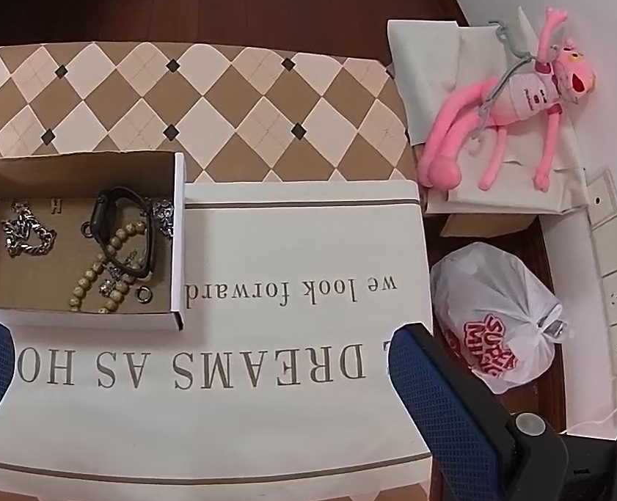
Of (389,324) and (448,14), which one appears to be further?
(448,14)

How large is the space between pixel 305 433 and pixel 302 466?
2.7 cm

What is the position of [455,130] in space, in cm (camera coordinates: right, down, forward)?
(27.4, -20.4, 77.0)

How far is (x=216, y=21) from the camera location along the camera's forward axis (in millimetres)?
1053

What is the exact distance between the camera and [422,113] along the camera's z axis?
31.69 inches

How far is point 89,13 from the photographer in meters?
0.985

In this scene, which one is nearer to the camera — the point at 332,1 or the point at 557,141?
the point at 557,141

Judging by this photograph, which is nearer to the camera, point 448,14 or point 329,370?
point 329,370

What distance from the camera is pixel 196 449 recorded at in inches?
12.43

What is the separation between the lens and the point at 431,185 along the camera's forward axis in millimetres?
737

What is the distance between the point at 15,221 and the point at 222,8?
3.179ft

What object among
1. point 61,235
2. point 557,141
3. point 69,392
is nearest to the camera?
point 69,392

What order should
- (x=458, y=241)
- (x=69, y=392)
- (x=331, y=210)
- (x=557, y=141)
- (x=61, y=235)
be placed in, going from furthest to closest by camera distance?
(x=458, y=241) → (x=557, y=141) → (x=331, y=210) → (x=61, y=235) → (x=69, y=392)

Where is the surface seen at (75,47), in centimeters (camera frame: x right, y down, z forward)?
(-24.8, -22.2, 41.0)

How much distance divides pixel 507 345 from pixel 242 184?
0.530 metres

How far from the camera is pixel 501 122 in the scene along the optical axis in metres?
0.813

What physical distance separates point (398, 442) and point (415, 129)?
613 millimetres

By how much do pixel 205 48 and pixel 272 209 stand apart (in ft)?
0.656

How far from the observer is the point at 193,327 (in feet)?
1.135

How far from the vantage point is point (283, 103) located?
1.425ft

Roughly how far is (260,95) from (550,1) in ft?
2.497

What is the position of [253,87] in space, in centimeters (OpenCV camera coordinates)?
(-5.2, -16.4, 43.5)

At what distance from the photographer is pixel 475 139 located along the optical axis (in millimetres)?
807
